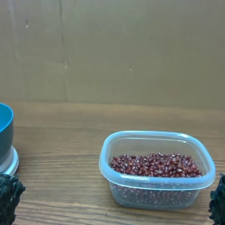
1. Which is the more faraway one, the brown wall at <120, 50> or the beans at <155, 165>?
the brown wall
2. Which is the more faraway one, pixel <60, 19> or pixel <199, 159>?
pixel <60, 19>
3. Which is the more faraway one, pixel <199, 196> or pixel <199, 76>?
pixel <199, 76>
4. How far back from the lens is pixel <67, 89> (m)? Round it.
0.63 metres
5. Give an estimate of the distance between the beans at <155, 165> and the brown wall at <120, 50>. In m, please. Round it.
0.37 metres
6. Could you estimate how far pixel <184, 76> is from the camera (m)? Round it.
0.59 metres
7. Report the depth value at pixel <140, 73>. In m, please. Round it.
0.60 metres
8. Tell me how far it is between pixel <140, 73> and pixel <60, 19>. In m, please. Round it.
0.27 metres
